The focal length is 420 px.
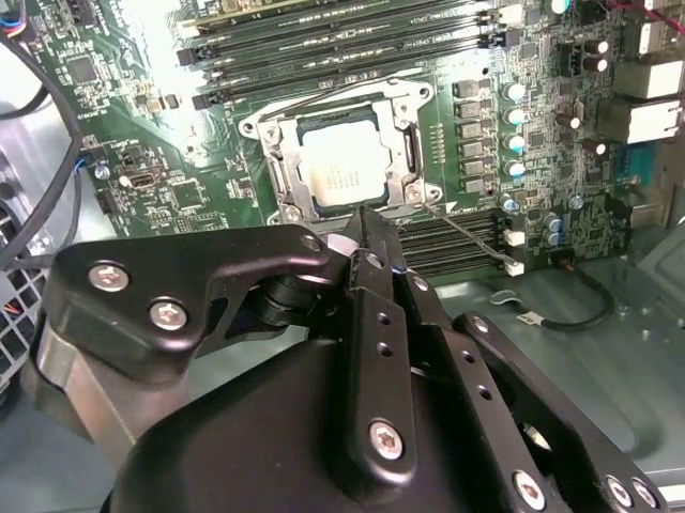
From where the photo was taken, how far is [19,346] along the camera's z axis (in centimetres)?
25.0

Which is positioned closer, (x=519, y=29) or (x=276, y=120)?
(x=519, y=29)

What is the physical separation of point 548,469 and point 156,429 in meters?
0.08

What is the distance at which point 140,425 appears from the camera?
2.50 inches

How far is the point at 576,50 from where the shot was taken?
0.21 m

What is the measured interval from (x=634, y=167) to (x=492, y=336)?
7.17 inches

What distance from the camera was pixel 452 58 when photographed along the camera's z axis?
0.21 m

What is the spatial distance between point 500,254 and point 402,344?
18.6cm

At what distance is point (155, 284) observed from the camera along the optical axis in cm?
7.5

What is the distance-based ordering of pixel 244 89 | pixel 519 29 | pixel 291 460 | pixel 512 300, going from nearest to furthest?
pixel 291 460 < pixel 519 29 < pixel 244 89 < pixel 512 300

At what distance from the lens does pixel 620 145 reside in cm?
23.2

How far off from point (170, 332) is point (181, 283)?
13mm

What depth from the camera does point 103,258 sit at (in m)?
0.07

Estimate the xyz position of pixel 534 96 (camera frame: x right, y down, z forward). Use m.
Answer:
(0.103, -0.084, 0.222)

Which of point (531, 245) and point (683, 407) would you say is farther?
point (531, 245)

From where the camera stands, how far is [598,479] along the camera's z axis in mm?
78

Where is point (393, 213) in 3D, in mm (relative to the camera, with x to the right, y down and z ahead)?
(31, -24, 251)

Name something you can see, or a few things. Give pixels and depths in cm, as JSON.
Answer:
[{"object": "cpu", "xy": [345, 172], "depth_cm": 23.2}]
